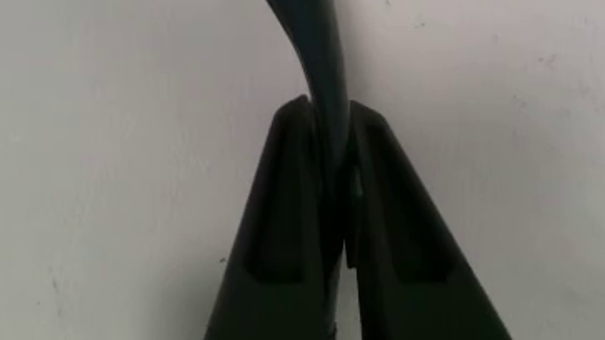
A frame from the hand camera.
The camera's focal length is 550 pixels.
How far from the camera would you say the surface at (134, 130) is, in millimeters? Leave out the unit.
120
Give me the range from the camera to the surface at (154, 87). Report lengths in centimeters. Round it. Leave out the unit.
12
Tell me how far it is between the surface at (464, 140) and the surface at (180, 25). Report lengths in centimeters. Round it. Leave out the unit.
7
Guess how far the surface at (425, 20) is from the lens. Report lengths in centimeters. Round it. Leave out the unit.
13
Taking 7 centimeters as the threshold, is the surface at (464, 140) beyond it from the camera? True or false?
True
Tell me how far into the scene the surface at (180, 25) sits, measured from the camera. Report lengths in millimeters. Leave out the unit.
121
